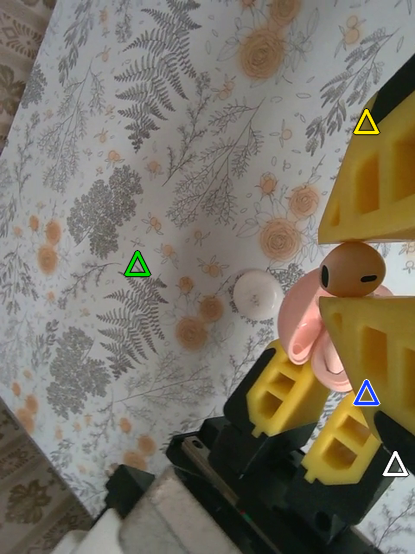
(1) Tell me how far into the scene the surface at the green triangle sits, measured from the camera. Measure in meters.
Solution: 0.407
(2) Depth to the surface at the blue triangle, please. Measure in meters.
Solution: 0.067
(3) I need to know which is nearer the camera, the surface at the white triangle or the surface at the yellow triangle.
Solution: surface at the yellow triangle
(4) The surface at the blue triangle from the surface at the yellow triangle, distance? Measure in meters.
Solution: 0.053
